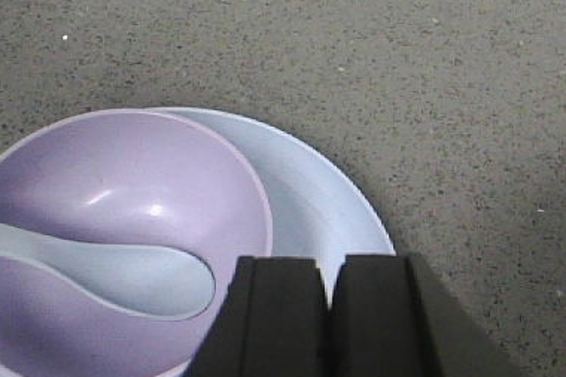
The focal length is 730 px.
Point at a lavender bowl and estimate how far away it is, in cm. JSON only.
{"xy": [112, 175], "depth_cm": 36.5}
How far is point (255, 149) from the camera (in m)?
0.392
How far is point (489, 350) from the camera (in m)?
0.089
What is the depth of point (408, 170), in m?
0.427
